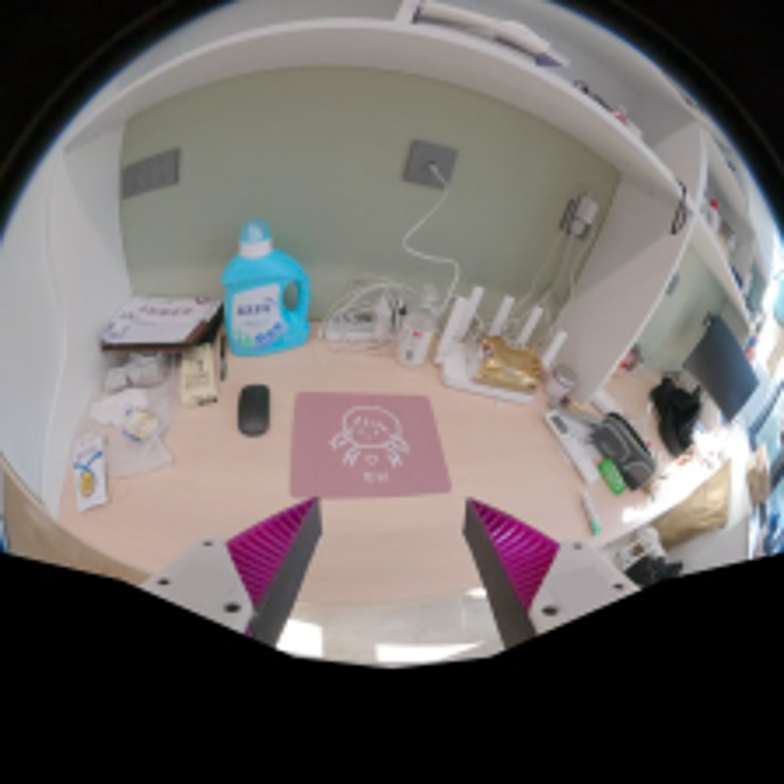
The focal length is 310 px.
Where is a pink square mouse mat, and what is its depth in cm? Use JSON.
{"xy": [365, 442], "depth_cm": 51.7}
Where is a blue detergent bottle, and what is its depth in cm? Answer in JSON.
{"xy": [260, 299], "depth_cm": 51.2}
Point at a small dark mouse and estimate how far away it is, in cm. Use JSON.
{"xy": [250, 407], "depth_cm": 48.8}
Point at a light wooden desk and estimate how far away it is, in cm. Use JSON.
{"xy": [211, 474], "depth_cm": 41.4}
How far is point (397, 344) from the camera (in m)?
0.712
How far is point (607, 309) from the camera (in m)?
0.570
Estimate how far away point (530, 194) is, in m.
0.501
